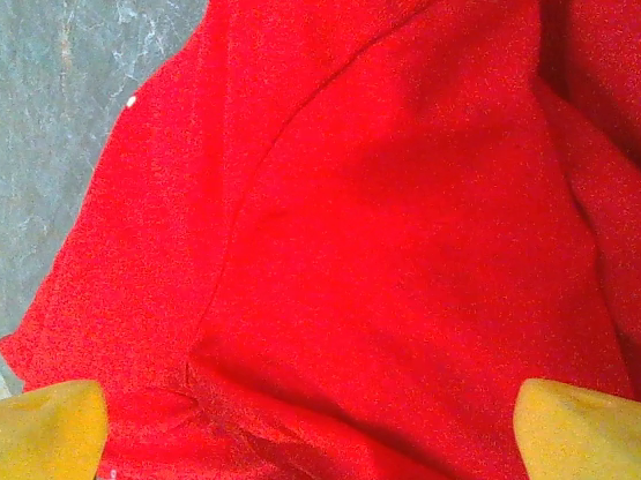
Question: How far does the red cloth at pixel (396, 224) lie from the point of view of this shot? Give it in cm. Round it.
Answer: 12 cm

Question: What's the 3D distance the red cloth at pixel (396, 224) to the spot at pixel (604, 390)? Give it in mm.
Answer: 61 mm

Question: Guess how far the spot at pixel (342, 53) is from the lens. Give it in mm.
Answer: 96 mm

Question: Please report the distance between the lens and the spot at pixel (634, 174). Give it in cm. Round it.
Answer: 9 cm

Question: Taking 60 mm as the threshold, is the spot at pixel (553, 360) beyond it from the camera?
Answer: yes

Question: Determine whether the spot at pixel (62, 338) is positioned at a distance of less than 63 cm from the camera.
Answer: yes

